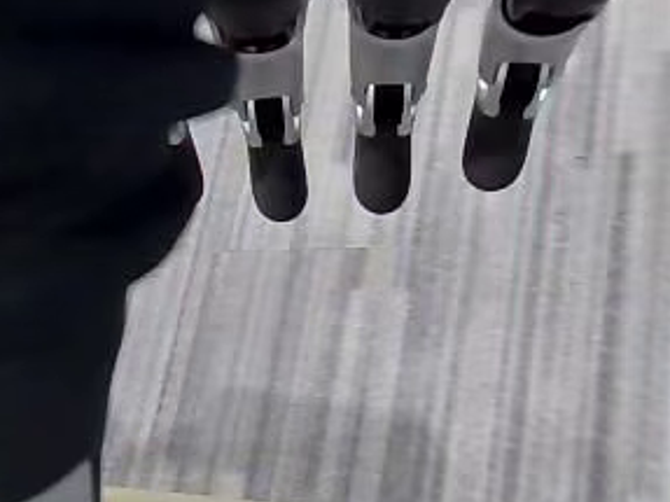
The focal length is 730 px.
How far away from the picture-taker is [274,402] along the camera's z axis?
2.419ft

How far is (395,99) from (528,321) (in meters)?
0.535

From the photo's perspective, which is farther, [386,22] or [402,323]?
[402,323]

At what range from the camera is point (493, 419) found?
0.652 m

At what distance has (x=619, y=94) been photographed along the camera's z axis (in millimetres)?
726

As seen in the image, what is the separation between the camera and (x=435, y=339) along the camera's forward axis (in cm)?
70.2

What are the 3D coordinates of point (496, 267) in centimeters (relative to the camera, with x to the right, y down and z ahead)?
(14.9, 1.7, 70.6)

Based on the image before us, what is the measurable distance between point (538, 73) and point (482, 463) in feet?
1.774

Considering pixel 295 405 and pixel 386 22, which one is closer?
pixel 386 22

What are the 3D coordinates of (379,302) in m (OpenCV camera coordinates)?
(0.044, 0.052, 0.737)

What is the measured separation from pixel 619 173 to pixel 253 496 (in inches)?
17.98

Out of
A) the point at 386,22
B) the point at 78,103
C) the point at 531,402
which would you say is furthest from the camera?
the point at 531,402

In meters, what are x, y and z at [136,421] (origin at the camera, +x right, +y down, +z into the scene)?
(-0.222, 0.190, 0.793)

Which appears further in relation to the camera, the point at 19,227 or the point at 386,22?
the point at 386,22

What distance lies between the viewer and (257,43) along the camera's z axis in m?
0.146

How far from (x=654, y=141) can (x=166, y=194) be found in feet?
2.306

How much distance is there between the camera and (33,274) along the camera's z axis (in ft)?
0.198

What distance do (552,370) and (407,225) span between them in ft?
0.667

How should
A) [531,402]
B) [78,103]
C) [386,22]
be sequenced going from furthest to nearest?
1. [531,402]
2. [386,22]
3. [78,103]

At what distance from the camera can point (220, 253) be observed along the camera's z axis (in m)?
0.834

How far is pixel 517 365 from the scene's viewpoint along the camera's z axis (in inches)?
26.09

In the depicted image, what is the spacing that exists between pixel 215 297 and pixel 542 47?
2.283 ft

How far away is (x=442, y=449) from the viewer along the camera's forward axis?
658 millimetres
